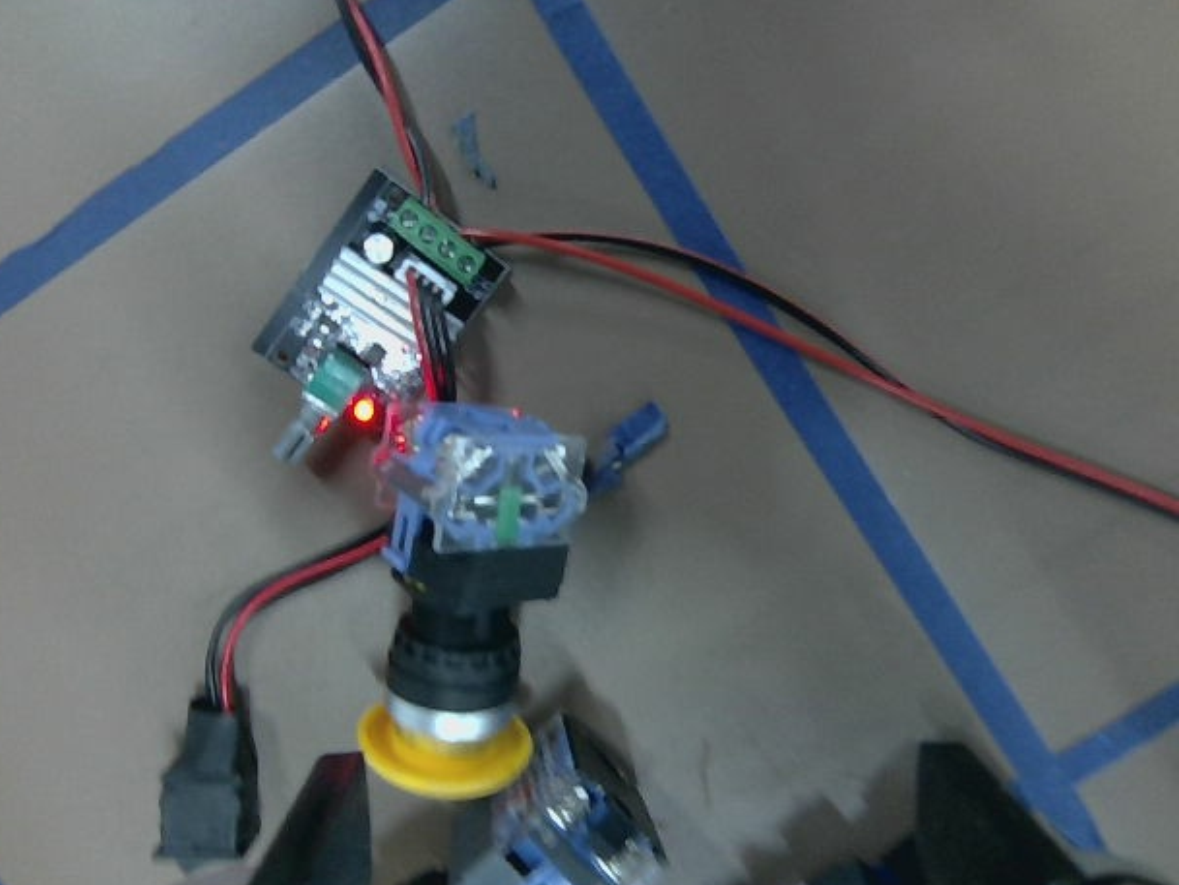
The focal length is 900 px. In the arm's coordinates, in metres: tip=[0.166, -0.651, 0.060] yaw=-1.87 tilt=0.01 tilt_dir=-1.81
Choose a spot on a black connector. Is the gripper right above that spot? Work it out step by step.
Black connector: pixel (208, 800)
Spot straight below the gripper: (615, 652)
Error right in the picture ≈ -0.098 m
Error up in the picture ≈ -0.029 m
Picture right, in the arm's axes = (cos(yaw), sin(yaw)) = (cos(-1.87), sin(-1.87)) = (-0.295, -0.956)
Picture up, in the arm's axes = (-sin(yaw), cos(yaw)) = (0.956, -0.295)
Move = error right · picture right + error up · picture up = -0.098 · (-0.295, -0.956) + (-0.029) · (0.956, -0.295) = (0.001, 0.102) m
Target = tip + move = (0.166, -0.651) + (0.001, 0.102) = (0.167, -0.549) m
Length of the move = √(0.001² + 0.102²) = 0.102 m
Lined up (within 0.02 m)? 0.102 ≥ 0.02, so no
